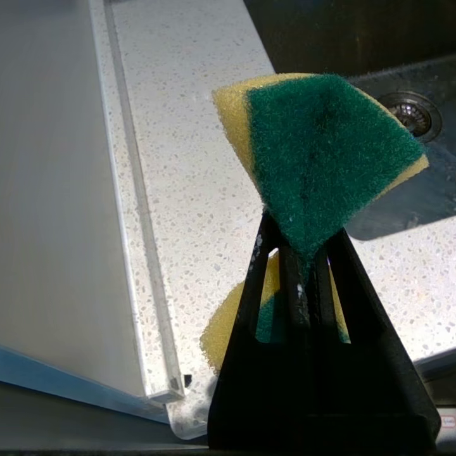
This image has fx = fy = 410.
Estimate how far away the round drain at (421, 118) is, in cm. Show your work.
Real size ~ 10.4 cm
Edges: (395, 92), (437, 134)
Apparent size = sqrt((437 - 395)**2 + (134 - 92)**2) = 59 px
Distance = focal length * real size / apparent size = 410 * 10.4 / 59 = 72.3 cm
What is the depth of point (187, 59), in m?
0.465
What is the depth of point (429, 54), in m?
0.731
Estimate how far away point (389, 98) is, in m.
0.711
